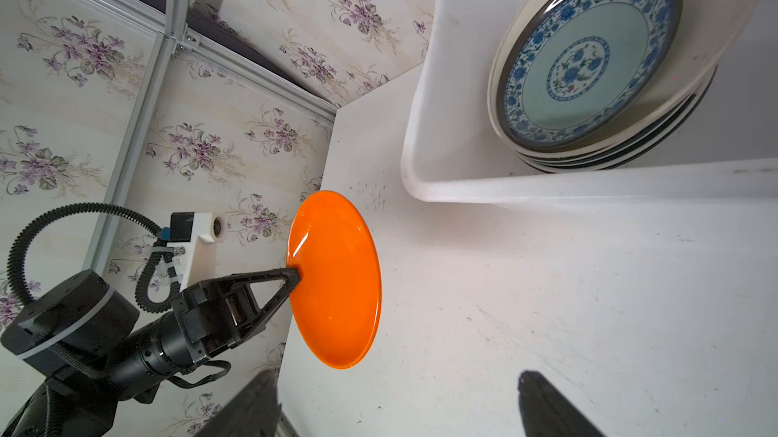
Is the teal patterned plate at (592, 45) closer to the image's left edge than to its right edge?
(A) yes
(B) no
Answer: B
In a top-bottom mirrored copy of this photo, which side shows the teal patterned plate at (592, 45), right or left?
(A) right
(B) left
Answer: A
